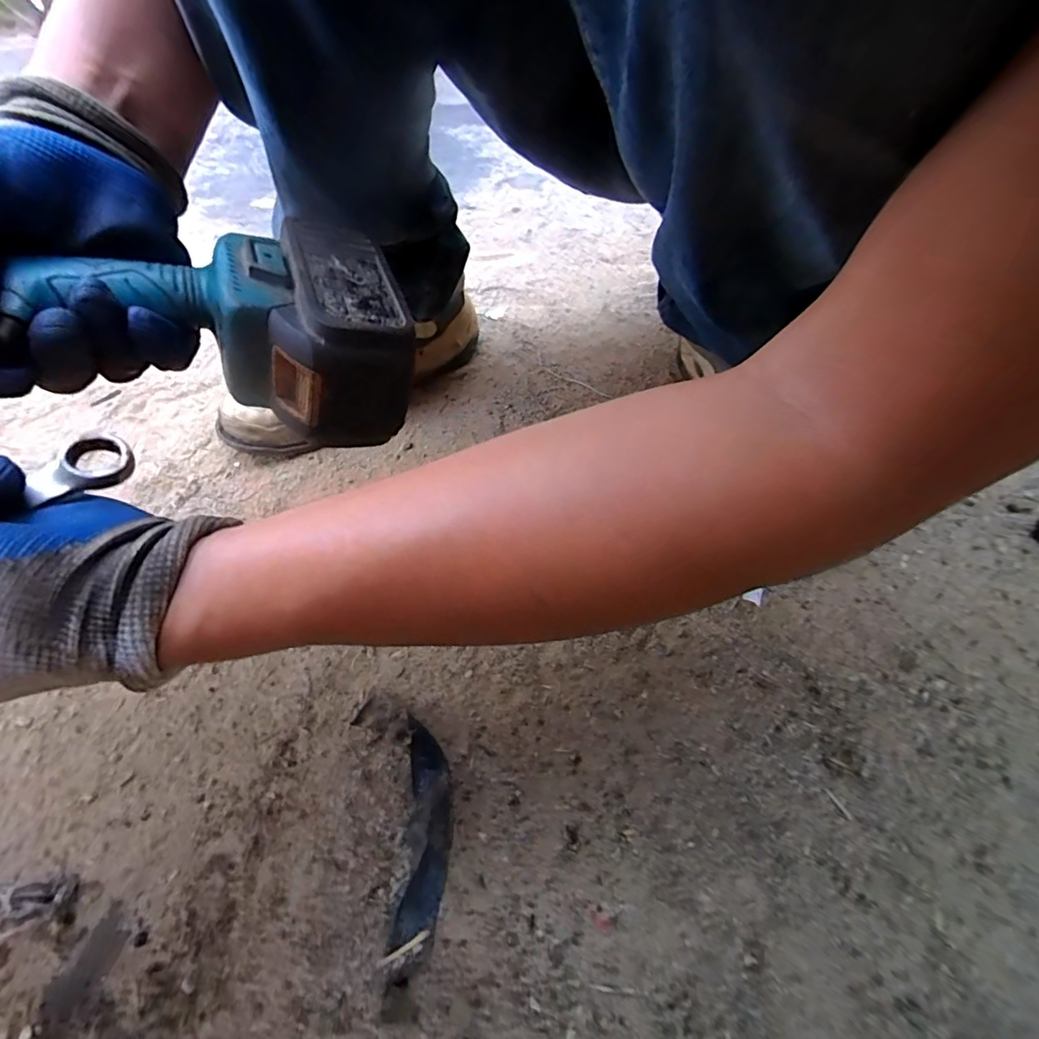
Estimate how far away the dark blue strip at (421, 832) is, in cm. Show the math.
Opposite edges: (425, 726), (399, 983)
Actual size: about 11.9 cm
Apparent size = sqrt((425 - 399)^2 + (983 - 726)^2) = 258 px
Focal length: about 500 px
Distance = focal length * actual size / apparent size = 500 * 11.9 / 258 = 23.1 cm
